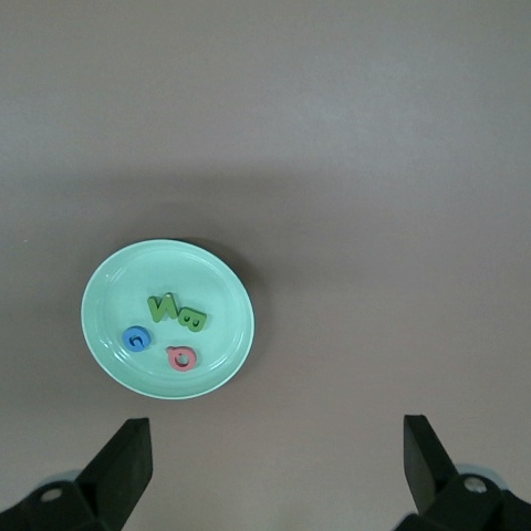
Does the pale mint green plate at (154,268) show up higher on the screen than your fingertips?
Yes.
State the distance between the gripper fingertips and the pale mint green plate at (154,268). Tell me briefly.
About 37.8 cm from the pale mint green plate.
